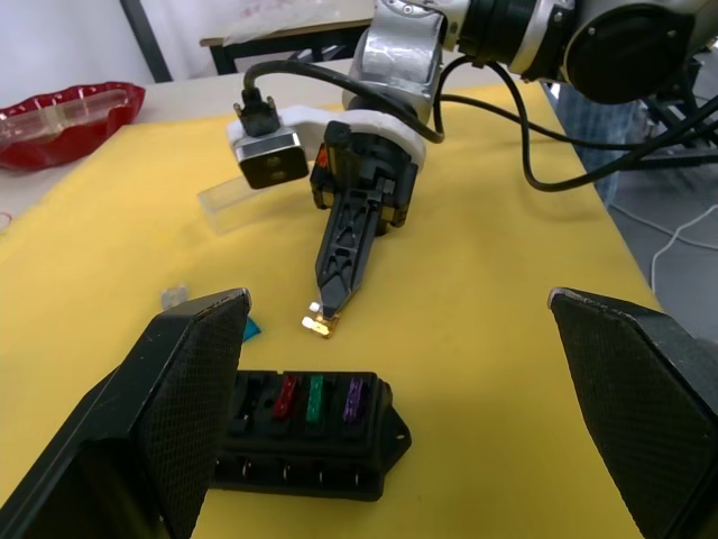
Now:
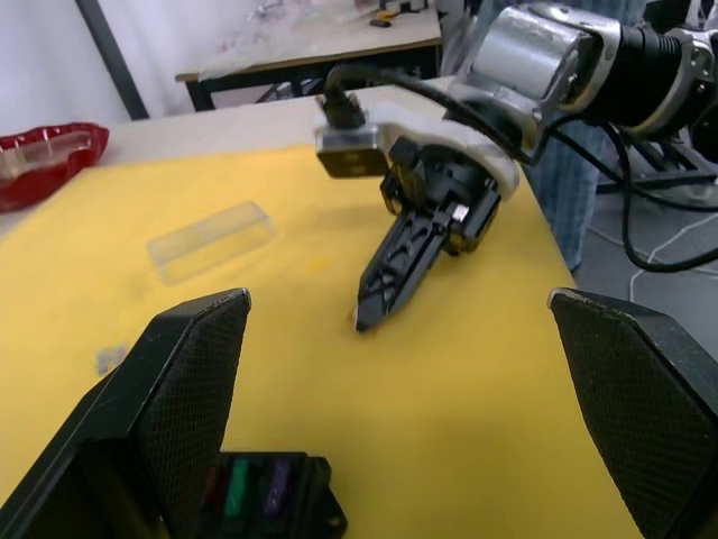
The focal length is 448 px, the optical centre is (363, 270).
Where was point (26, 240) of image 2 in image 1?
[74, 192]
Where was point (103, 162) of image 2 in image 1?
[140, 120]
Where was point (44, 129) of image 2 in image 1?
[80, 88]
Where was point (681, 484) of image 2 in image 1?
on the gripper
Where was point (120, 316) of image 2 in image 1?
[175, 260]
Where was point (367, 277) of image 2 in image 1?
moved
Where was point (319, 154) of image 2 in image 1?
moved
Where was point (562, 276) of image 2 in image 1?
[606, 231]
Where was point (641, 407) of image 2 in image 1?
on the gripper
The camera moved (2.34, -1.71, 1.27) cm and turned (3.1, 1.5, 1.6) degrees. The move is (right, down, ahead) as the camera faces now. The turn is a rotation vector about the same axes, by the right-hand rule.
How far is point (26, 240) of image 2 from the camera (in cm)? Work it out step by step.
Match in image 1: (74, 192)
Lens distortion: too large to triangulate
Estimated depth: about 43.3 cm
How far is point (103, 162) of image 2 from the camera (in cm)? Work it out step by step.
Match in image 1: (140, 120)
Lens distortion: small
Without the rotation = (140, 120) rotated by (-3.1, -1.5, -1.6) degrees = (125, 151)
Parallax in x = 125 - 103 = 22 px
Pixels from centre = 125 - 363 = -238 px
Depth = (focal length * move right - pixels from centre * move ahead) / parallax = (448 * 2.34 - (-238) * 1.27) / 22 = (1048.32 - (-302.26)) / 22 = 1350.58 / 22 = 61.4 cm
